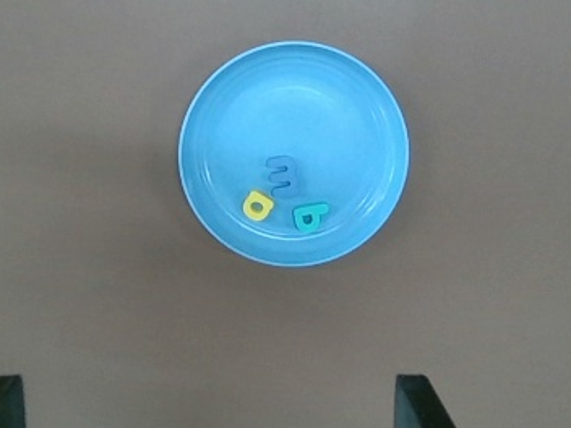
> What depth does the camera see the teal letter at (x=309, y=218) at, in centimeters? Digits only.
57.0
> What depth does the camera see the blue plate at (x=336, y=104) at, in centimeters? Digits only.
54.6
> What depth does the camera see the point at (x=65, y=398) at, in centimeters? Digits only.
61.9
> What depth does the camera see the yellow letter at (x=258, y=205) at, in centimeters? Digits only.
56.4
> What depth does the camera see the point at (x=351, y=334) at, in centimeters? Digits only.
61.6
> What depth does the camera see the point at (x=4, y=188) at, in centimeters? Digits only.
55.7
